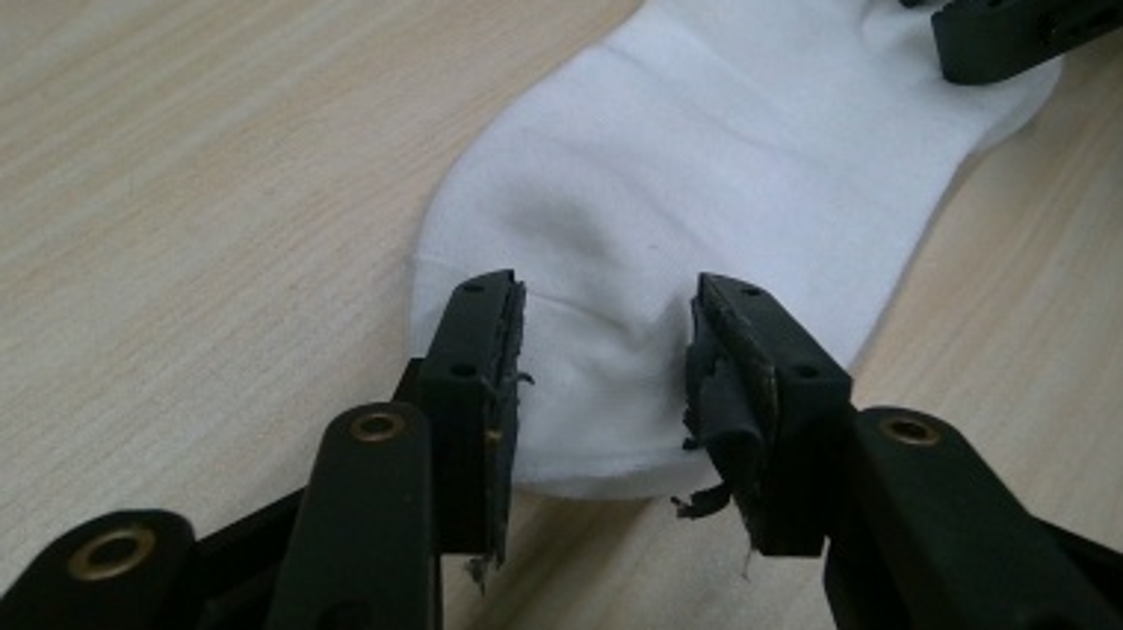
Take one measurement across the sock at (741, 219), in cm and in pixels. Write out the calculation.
True span ~ 8.8 cm
Opposite edges: (589, 48), (858, 351)
Span in the image = sqrt((858 - 589)**2 + (351 - 48)**2) = 405 px
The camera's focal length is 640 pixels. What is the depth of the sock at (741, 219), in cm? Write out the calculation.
Distance = focal length * true span / span in the image = 640 * 8.8 / 405 = 13.9 cm
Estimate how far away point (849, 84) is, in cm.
15.7
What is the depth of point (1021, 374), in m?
0.131
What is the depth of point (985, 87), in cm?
16.2
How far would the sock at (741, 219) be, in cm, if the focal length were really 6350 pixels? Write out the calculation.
Distance = focal length * true span / span in the image = 6350 * 8.8 / 405 = 138.0 cm
